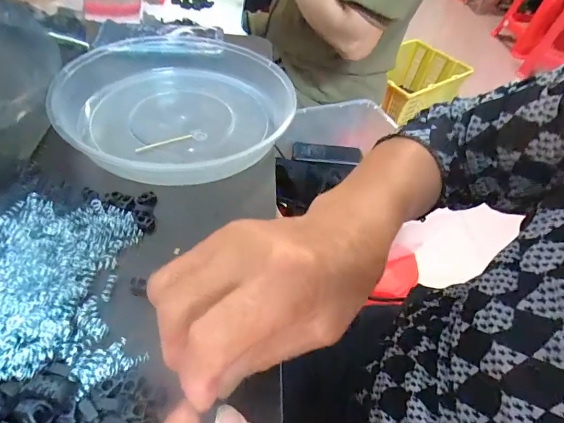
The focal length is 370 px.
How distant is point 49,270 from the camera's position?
25.1 centimetres

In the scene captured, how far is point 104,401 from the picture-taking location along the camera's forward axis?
20.7cm

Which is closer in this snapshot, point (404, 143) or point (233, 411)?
point (233, 411)

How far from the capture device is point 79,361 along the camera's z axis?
219 mm

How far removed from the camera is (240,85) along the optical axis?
448 millimetres

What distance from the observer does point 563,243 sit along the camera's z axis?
0.200m

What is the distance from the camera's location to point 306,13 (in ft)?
2.225

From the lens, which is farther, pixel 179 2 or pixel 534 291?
pixel 179 2

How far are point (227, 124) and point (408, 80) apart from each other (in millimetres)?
1770

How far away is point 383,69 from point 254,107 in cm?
56.4

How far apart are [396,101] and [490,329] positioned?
1492 millimetres

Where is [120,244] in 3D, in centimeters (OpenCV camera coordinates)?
(-12.3, 2.5, 28.0)

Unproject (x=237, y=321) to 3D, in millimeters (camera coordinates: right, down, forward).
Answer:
(-17, 41, 138)

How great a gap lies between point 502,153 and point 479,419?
0.566ft

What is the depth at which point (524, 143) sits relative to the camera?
0.794ft

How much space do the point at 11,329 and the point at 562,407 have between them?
0.986 ft

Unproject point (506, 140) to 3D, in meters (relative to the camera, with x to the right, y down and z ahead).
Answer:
(0.155, -0.049, 0.254)

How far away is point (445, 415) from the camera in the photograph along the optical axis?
24.0cm

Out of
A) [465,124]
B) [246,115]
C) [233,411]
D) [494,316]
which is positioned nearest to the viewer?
[233,411]

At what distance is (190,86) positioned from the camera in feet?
1.432

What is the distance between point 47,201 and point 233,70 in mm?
271

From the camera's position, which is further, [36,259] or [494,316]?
[36,259]

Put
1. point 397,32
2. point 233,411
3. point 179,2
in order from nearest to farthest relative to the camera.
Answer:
1. point 233,411
2. point 397,32
3. point 179,2
